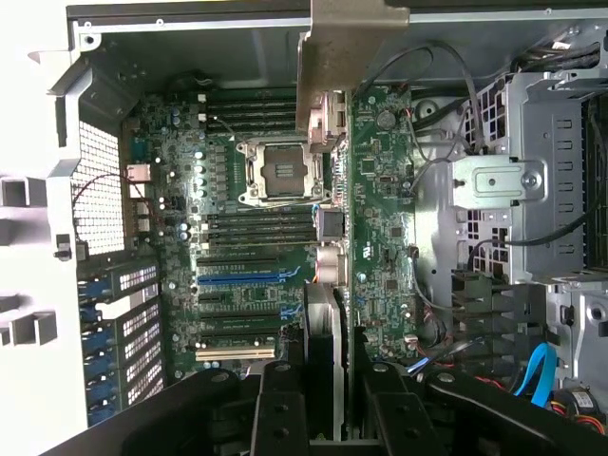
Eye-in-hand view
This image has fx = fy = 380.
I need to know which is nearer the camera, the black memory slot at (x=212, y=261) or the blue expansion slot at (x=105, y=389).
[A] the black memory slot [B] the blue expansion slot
[B] the blue expansion slot
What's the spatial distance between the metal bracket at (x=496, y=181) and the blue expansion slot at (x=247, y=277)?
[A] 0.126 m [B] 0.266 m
[B] 0.266 m
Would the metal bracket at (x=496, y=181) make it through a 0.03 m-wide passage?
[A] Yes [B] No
[B] No
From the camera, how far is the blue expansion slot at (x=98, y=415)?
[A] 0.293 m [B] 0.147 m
[A] 0.293 m
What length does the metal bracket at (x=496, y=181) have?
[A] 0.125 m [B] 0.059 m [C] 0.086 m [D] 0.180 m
[C] 0.086 m
